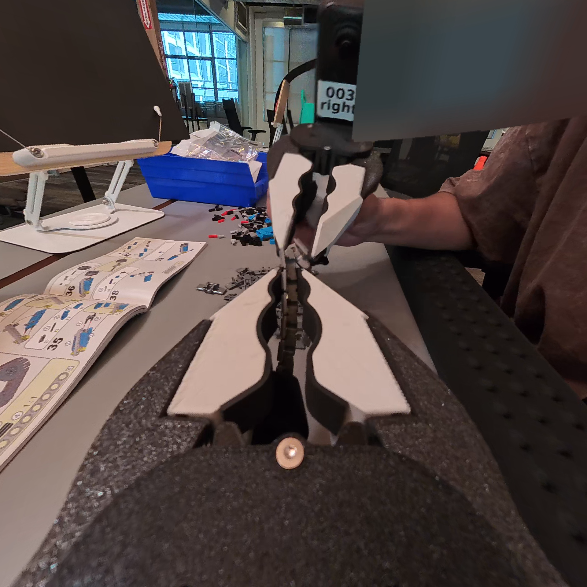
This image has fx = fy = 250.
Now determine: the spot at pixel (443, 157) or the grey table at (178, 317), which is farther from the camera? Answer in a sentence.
Given the spot at pixel (443, 157) and the grey table at (178, 317), the farther one from the lens is the spot at pixel (443, 157).
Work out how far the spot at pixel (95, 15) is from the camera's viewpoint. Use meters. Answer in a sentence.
In this image, the depth of the spot at pixel (95, 15) is roughly 0.386 m.
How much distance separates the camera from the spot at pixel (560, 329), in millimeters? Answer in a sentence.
The spot at pixel (560, 329) sits 242 mm from the camera.
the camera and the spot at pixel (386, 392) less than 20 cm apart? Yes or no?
Yes.
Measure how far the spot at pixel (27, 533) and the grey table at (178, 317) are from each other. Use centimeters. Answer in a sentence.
As the crow flies, the spot at pixel (27, 533) to the grey table at (178, 317) is 17.5 cm.
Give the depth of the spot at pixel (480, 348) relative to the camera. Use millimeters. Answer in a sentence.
The distance between the lens and the spot at pixel (480, 348) is 233 mm.
